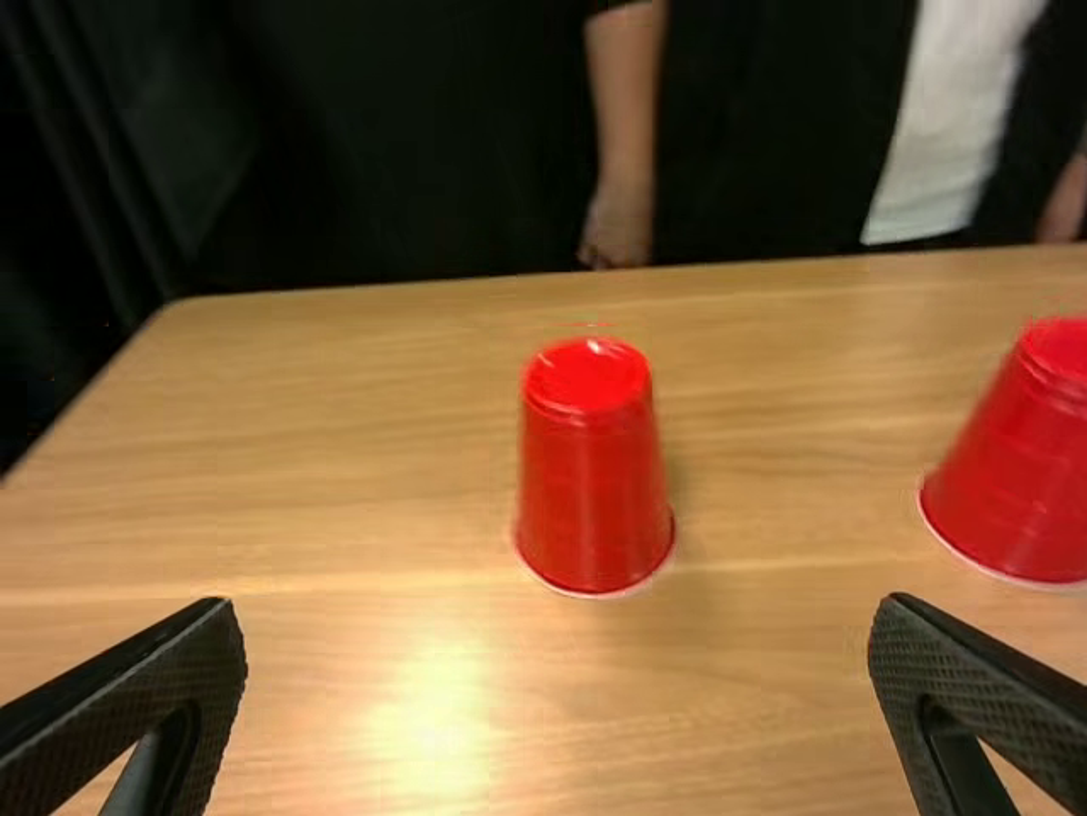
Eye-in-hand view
Looking at the picture, what's the actual width of the cup at (x=595, y=522)? In millimeters, please. Format: JSON
Answer:
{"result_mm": 71}
Camera-to-cup at (x=595, y=522) range? In millimeters, please. Format: JSON
Answer:
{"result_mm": 328}
Next: overall length of the cup at (x=595, y=522). In millimeters, please. Format: JSON
Answer:
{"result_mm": 135}
